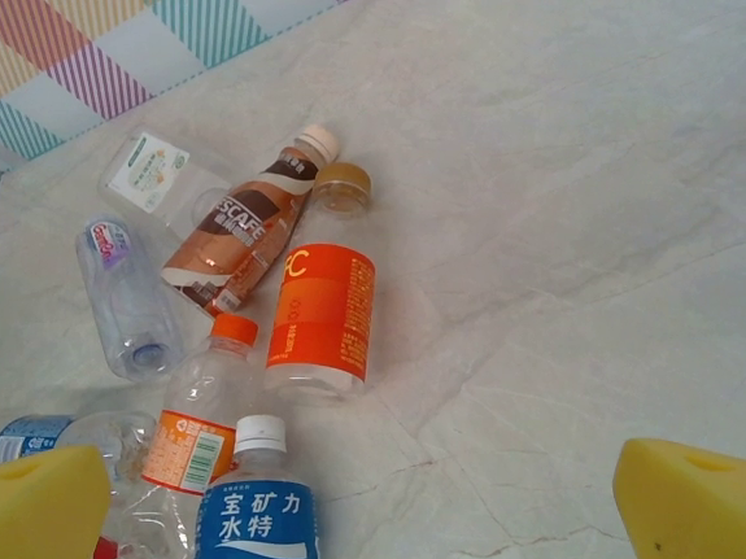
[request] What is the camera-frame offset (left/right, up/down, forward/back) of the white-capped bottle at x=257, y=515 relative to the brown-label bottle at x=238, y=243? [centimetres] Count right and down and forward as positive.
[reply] [3.0, 14.5, -9.5]
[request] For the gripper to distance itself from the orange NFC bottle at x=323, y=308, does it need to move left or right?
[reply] right
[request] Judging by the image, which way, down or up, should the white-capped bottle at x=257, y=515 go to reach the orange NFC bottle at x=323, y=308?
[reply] up
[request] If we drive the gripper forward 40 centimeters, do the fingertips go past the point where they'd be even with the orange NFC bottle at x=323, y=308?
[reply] yes
